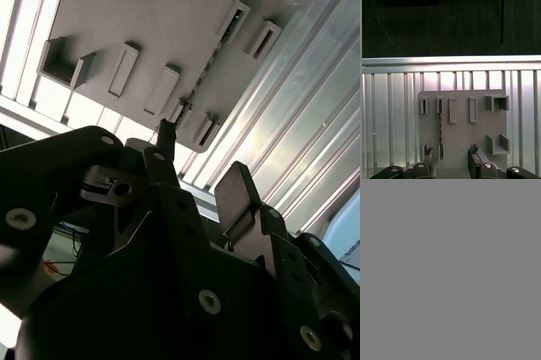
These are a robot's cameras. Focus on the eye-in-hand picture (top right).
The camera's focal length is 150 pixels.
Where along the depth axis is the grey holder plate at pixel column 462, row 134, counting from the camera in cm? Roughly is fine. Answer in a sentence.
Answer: From where the picture was taken, the grey holder plate at pixel column 462, row 134 is about 35 cm away.
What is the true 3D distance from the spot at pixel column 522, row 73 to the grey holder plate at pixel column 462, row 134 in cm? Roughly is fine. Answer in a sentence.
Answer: The estimated distance from the grey holder plate at pixel column 462, row 134 to the spot at pixel column 522, row 73 is 21 cm.
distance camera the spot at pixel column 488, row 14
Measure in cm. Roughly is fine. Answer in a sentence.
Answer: From the viewpoint of this photo, the spot at pixel column 488, row 14 is 123 cm away.
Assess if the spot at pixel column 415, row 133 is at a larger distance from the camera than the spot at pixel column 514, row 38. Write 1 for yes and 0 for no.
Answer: 0
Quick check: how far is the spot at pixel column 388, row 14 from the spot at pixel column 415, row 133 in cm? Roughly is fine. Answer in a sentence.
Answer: The estimated distance from the spot at pixel column 415, row 133 to the spot at pixel column 388, row 14 is 117 cm.
